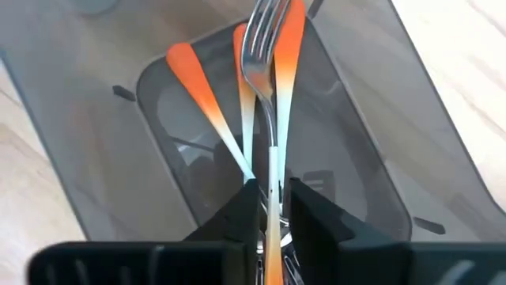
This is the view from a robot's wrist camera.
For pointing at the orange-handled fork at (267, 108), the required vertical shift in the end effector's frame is up.
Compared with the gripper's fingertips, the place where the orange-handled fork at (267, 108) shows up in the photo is higher.
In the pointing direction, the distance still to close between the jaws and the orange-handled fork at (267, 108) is 2in.
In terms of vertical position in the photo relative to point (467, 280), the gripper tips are further up.
